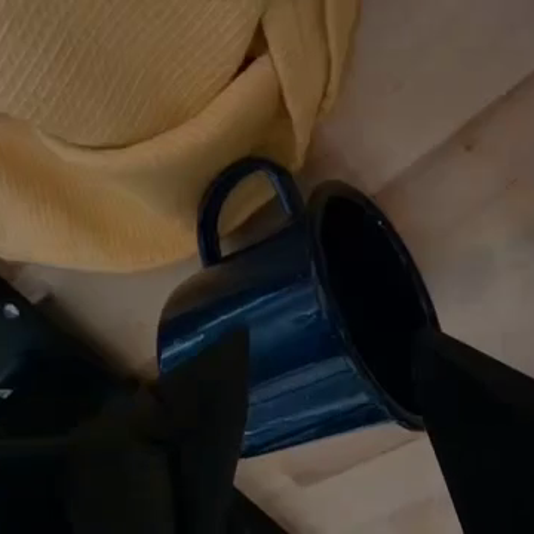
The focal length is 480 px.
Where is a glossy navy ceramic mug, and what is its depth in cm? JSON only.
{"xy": [324, 291], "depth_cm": 15.4}
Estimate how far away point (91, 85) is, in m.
0.16
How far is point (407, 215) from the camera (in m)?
0.23
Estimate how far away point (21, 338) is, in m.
0.28
